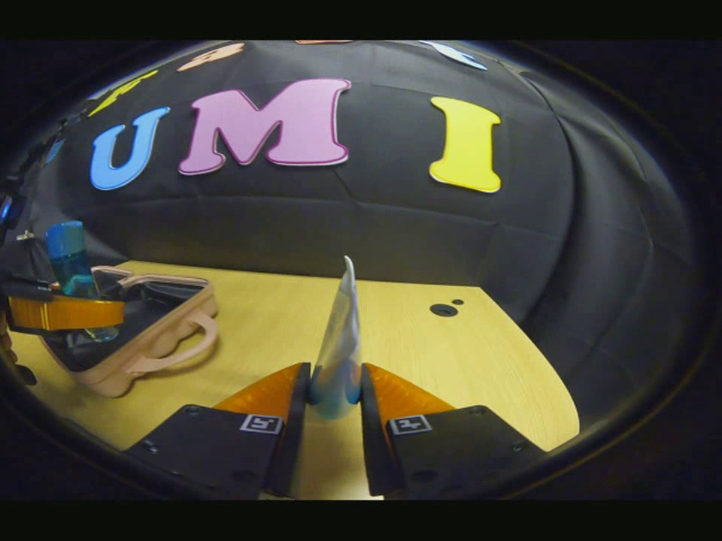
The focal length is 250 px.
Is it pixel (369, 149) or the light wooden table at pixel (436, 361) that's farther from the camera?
Pixel (369, 149), by depth.
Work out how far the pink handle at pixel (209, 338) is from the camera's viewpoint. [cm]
The pink handle at pixel (209, 338) sits about 23.7 cm away.
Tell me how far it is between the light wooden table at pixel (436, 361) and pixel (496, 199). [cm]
The distance is about 39.8 cm.
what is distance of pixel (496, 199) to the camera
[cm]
The depth is 44.5 cm.
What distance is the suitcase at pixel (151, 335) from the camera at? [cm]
The camera is 19.5 cm from the suitcase at pixel (151, 335).
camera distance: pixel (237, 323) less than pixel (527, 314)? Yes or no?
Yes.
